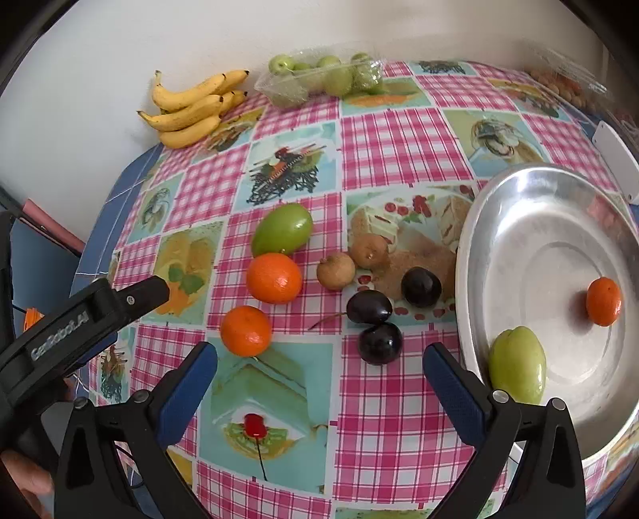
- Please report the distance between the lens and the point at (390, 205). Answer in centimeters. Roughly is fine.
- Depth: 19 cm.
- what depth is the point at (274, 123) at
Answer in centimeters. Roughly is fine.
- The camera is 30 cm from the point at (274, 123).
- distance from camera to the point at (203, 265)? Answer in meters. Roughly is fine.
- Looks like 0.23 m.
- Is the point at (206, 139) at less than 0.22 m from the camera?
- No
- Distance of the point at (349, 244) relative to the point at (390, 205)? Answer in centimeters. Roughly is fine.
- Straight line: 5 cm.
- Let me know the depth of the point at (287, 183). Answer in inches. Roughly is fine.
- Estimated at 9 in.
